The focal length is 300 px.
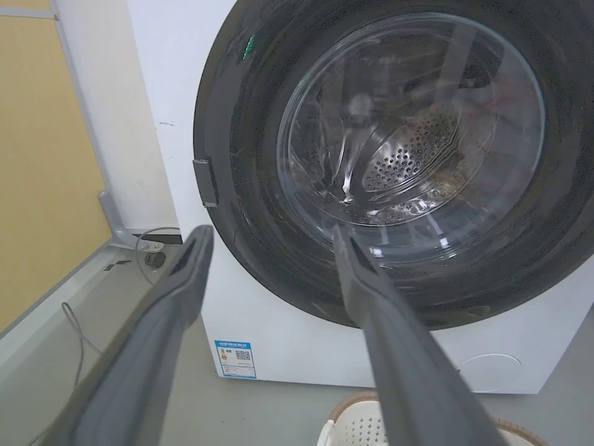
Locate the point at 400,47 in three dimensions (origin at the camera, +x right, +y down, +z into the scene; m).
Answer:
(0.112, -0.191, 0.325)

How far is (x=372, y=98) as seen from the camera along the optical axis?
36.8 cm

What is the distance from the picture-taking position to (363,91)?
1.187 feet

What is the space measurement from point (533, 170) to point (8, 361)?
1.132m

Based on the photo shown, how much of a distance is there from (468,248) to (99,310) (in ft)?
3.089

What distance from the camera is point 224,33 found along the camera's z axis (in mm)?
287

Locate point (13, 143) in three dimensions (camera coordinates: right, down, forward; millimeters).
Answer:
(-702, -197, 679)

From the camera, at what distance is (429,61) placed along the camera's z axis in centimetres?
33.7

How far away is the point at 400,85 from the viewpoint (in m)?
0.357

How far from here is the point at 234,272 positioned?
467 mm

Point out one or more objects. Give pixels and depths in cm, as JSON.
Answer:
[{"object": "steel drum", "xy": [413, 155], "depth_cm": 41.2}]

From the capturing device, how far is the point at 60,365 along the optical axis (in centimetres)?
68.7

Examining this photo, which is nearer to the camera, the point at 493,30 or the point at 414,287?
the point at 493,30

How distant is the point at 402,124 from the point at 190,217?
1.025ft

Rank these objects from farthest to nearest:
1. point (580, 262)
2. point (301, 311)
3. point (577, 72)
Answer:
1. point (301, 311)
2. point (580, 262)
3. point (577, 72)

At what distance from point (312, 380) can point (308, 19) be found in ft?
1.915

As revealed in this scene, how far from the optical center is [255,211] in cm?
39.3

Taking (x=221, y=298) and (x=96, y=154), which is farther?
(x=96, y=154)
